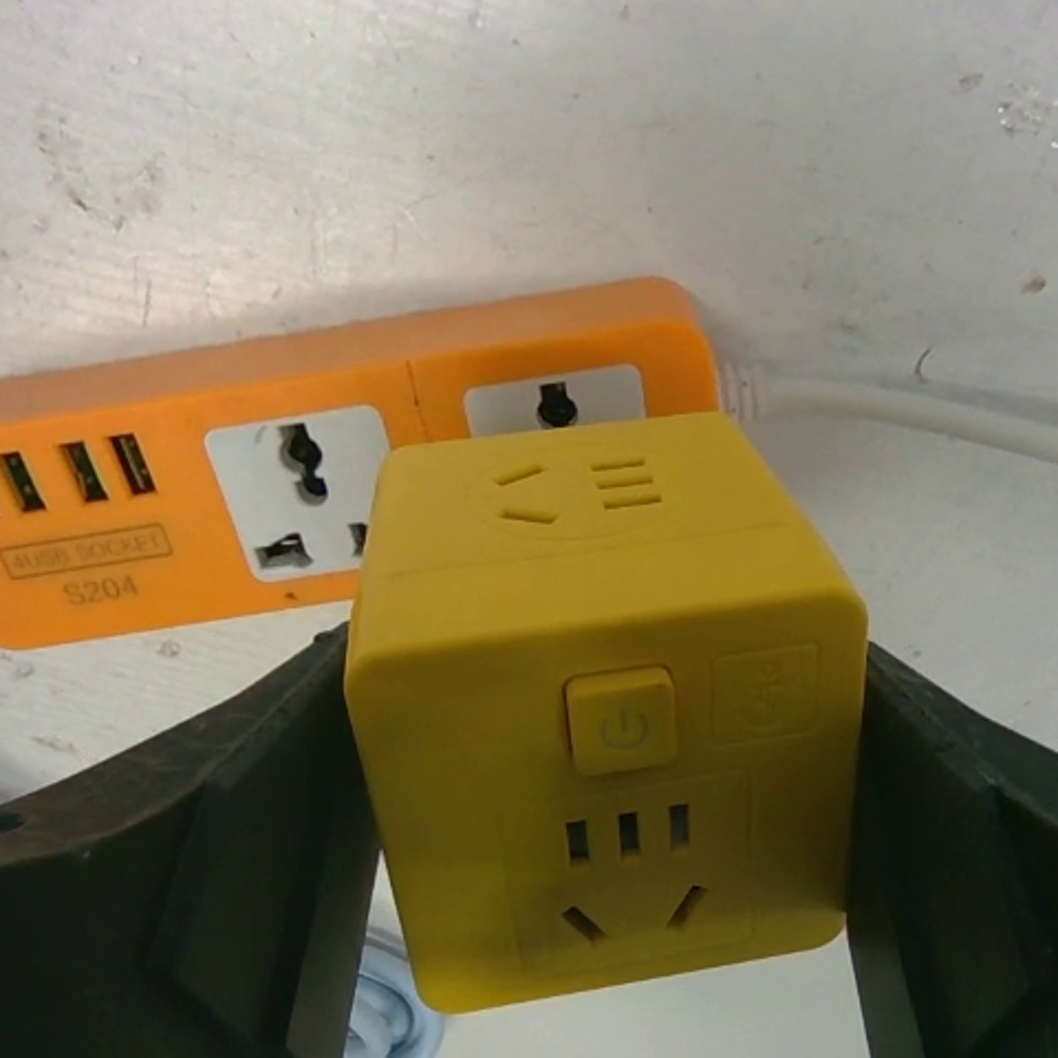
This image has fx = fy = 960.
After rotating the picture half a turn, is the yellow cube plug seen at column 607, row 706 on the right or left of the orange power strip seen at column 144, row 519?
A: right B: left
B
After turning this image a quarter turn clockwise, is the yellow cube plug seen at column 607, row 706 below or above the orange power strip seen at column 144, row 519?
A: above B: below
B
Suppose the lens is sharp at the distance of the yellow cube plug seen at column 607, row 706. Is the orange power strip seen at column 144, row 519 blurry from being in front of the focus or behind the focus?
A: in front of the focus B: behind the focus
B
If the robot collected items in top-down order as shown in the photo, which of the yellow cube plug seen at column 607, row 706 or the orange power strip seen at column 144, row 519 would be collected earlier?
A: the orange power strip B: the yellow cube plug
A
